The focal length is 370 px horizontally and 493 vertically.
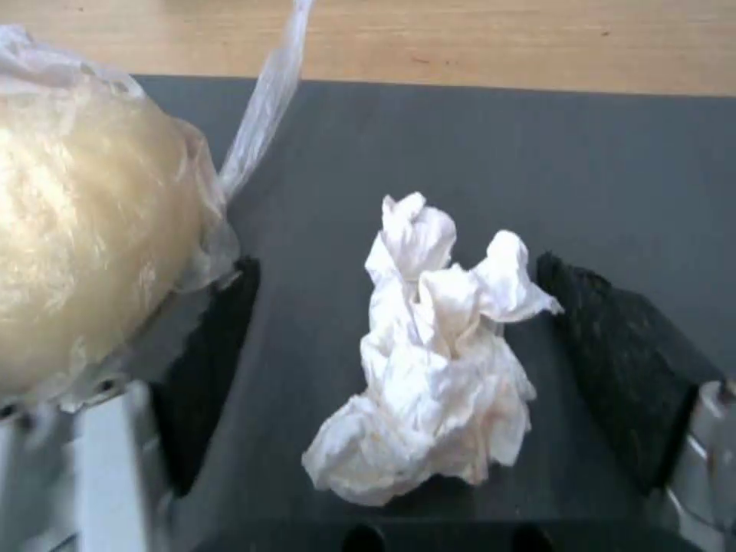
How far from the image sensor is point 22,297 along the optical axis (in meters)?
0.093

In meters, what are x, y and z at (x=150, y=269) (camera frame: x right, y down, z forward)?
(-0.064, -0.001, 0.110)

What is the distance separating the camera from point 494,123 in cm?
18.4

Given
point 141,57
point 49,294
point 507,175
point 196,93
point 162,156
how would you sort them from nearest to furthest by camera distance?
1. point 49,294
2. point 162,156
3. point 507,175
4. point 196,93
5. point 141,57

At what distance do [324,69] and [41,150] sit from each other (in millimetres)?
162

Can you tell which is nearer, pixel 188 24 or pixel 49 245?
pixel 49 245

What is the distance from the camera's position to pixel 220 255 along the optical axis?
0.138m

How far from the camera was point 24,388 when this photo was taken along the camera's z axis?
0.095 metres

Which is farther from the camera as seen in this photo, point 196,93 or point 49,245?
point 196,93

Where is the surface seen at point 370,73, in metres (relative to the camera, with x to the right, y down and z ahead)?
(0.001, -0.092, 0.225)

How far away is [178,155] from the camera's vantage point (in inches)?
4.90

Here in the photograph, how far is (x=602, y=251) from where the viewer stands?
138 mm

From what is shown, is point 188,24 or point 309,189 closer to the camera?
point 309,189

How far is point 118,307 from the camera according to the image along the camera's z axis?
104 mm

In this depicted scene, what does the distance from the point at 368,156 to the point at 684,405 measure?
13.7 cm

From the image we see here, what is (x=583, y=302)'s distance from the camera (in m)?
0.106

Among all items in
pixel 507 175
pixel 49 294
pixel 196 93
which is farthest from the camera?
pixel 196 93

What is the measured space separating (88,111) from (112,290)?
43 millimetres

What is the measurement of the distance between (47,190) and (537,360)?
0.470 feet

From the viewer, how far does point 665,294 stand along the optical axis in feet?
0.414

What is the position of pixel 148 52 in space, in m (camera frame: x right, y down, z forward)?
(-0.162, -0.123, 0.272)

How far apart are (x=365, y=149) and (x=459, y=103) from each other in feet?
0.183

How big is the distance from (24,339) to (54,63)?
67 millimetres
